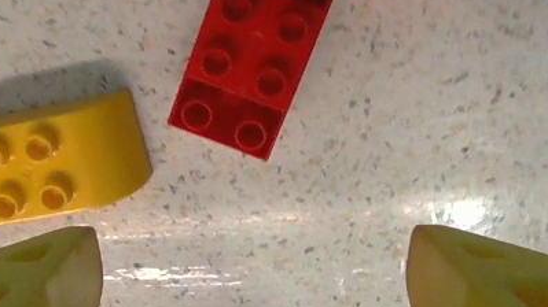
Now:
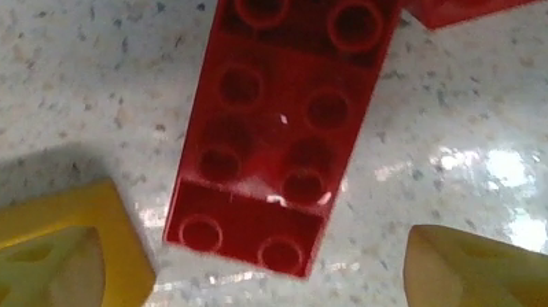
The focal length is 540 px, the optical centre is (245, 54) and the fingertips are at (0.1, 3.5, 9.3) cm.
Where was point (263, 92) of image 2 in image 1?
[251, 15]
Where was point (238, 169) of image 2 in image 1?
[228, 68]
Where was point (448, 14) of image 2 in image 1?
out of view
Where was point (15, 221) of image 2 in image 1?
[53, 114]
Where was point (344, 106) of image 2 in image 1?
[303, 29]
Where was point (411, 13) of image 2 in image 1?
out of view
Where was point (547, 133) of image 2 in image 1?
[444, 80]
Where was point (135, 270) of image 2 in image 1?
[139, 158]
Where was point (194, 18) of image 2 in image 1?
out of view
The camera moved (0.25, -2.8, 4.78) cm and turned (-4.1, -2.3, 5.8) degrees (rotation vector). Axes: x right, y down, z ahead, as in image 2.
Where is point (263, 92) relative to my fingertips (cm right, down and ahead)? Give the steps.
Same point in image 1: (251, 15)
Lens distortion: small
With the camera's turn undone = (251, 15) rotated by (4.1, 2.3, -5.8) degrees = (267, -26)
Shift in y = -26 - 92 = -118 px
Pixels from centre = -26 - 54 = -80 px
Depth = (focal length × move down - pixels from centre × move ahead) / shift = (540 × (-2.8) - (-80) × 4.78) / (-118) = (-1512 - (-382.4)) / (-118) = -1129.6 / (-118) = 9.6 cm
Right of the camera = (x - centre x) × depth / focal length = (263 - 245) × 9.6 / 540 = 0.3 cm
Down from the camera = (y - centre y) × depth / focal length = (92 - 54) × 9.6 / 540 = 0.7 cm
From the fingertips = (right, down, depth) - fingertips = (0.3, 0.7, 9.6) - (0.1, 3.5, 9.3) = (0.2, -2.8, 0.3) cm
Is that point where the fingertips would close? no
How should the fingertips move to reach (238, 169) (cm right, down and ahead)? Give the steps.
Same point in image 1: (228, 68)
Lens distortion: small
With the camera's turn undone = (228, 68) rotated by (4.1, 2.3, -5.8) degrees = (249, 30)
Shift in y = 30 - 169 = -139 px
Pixels from centre = 30 - 54 = -24 px
Depth = (focal length × move down - pixels from centre × move ahead) / shift = (540 × (-2.8) - (-24) × 4.78) / (-139) = (-1512 - (-114.72)) / (-139) = -1397.28 / (-139) = 10.1 cm
Right of the camera = (x - centre x) × depth / focal length = (238 - 245) × 10.1 / 540 = -0.1 cm
Down from the camera = (y - centre y) × depth / focal length = (169 - 54) × 10.1 / 540 = 2.2 cm
From the fingertips = (right, down, depth) - fingertips = (-0.1, 2.2, 10.1) - (0.1, 3.5, 9.3) = (-0.2, -1.3, 0.8) cm
Is that point where the fingertips would close? maybe
